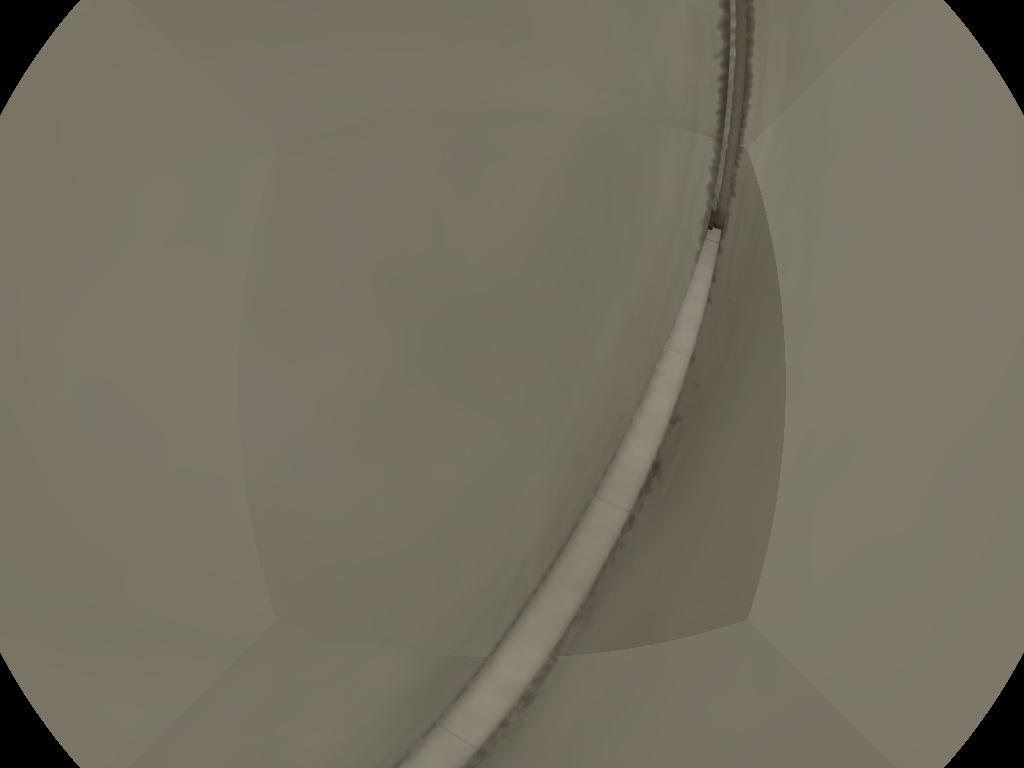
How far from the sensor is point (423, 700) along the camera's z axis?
0.400 meters

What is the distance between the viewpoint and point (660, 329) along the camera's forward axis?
111.2 cm

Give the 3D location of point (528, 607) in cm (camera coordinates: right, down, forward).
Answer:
(4.9, 65.8, 88.1)

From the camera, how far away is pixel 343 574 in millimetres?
149

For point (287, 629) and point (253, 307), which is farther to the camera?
point (287, 629)

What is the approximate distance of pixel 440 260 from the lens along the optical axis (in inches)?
5.37

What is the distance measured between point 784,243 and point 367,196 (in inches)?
9.88

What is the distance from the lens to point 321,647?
146 millimetres

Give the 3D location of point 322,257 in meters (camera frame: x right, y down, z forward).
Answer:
(-0.058, -0.038, 0.091)

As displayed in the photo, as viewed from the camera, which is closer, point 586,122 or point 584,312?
point 586,122

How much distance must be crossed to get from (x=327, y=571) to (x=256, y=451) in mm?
84

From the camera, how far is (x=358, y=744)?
243 mm

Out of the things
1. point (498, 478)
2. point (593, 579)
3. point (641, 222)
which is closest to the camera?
point (498, 478)

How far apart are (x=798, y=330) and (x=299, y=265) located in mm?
195

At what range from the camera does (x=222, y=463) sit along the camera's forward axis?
80mm

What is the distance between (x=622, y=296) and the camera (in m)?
0.438

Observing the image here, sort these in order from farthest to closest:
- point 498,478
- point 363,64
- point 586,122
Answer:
1. point 498,478
2. point 586,122
3. point 363,64

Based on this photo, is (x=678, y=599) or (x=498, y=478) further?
(x=498, y=478)

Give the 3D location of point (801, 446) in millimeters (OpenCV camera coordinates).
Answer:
(93, 20, 84)

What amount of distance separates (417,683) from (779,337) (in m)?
0.536

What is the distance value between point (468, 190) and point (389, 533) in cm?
17.8

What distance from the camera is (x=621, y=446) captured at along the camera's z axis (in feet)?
4.122

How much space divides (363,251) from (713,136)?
1.836m
